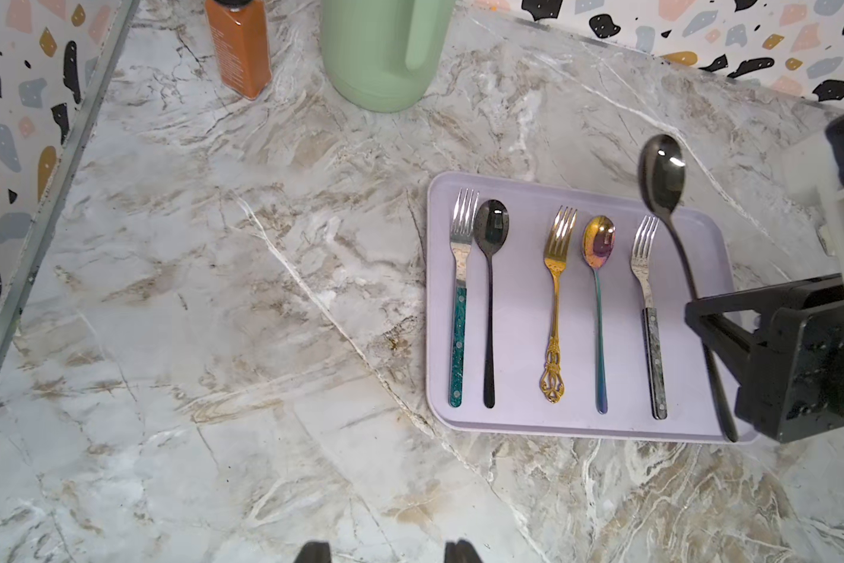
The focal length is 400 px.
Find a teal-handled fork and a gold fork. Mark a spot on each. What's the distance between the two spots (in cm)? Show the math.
Teal-handled fork: at (465, 208), depth: about 43.9 cm
Gold fork: at (552, 386), depth: about 40.3 cm
Difference across the image: about 19.7 cm
Depth difference = 43.9 - 40.3 = 3.6 cm
Distance = sqrt(difference across the image^2 + depth difference^2) = sqrt(19.7^2 + 3.6^2) = 20.0 cm
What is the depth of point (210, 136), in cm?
41.3
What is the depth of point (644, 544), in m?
0.382
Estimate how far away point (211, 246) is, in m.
0.384
